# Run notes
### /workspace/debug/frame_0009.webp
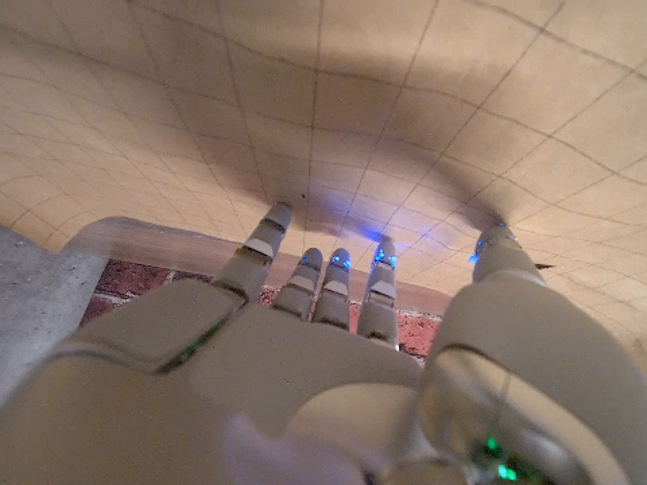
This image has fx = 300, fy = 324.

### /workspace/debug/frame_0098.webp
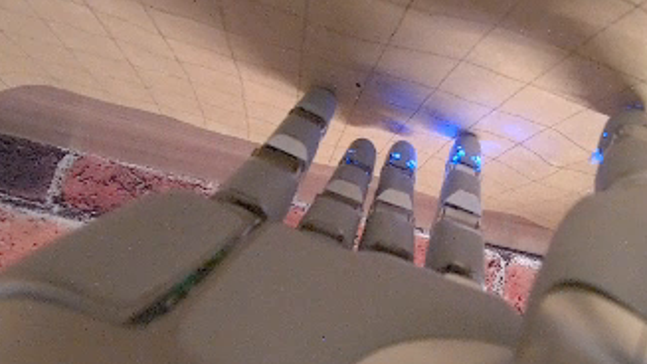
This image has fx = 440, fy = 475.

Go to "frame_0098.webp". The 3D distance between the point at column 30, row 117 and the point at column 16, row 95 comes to 2.6 inches.
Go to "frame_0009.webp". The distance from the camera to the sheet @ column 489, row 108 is 2.9 inches.
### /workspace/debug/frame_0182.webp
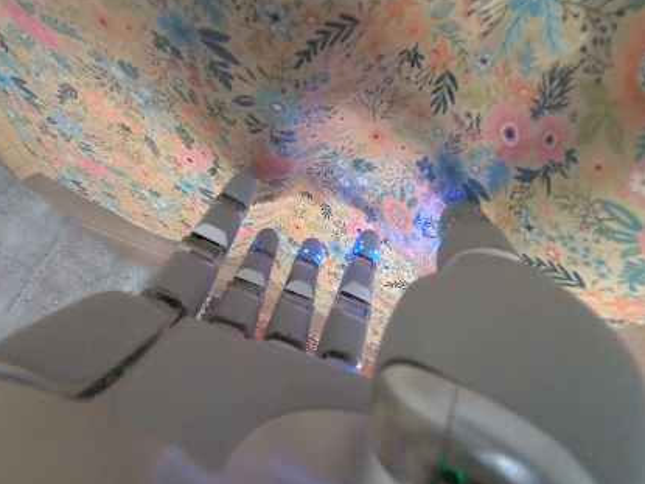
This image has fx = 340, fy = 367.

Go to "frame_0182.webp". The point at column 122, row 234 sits 20.7 inches from the camera.
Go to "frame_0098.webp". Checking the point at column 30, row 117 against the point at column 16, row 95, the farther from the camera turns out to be the point at column 30, row 117.
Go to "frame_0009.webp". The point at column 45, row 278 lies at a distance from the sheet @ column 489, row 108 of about 29.0 inches.
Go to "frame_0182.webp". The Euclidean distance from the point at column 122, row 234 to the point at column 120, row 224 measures 1.8 inches.
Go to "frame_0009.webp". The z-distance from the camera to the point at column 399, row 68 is 2.9 inches.
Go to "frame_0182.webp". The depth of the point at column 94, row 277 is 26.2 inches.
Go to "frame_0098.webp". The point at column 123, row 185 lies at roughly 21.4 inches from the camera.
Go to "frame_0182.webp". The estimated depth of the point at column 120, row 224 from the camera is 19.2 inches.
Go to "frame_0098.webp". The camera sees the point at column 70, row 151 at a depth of 21.8 inches.
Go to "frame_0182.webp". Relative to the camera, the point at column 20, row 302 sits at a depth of 21.1 inches.
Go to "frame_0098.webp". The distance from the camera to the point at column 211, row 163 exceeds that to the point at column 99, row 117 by 2.9 inches.
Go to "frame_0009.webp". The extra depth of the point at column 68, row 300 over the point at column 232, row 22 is 21.6 inches.
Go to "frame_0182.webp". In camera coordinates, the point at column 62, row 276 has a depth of 23.6 inches.
